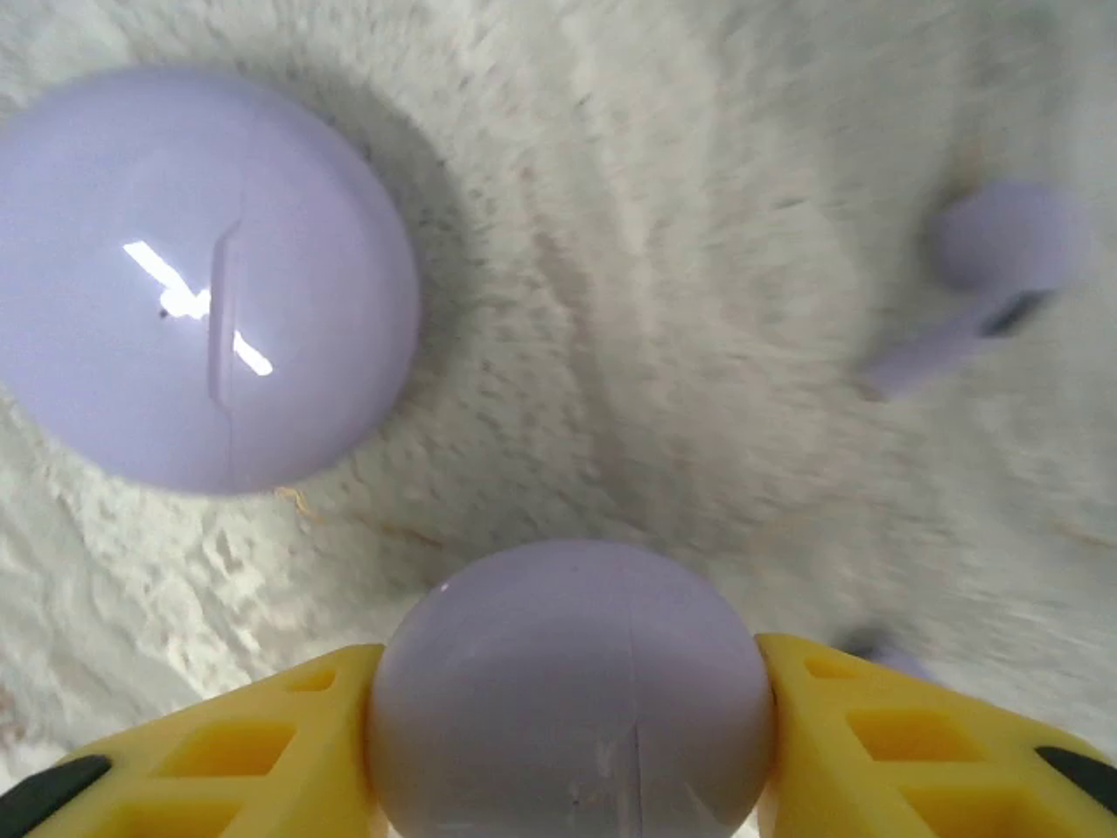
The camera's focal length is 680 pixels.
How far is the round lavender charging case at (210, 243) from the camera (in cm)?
7.7
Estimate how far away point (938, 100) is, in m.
0.089
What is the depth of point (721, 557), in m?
0.110
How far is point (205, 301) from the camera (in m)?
0.074
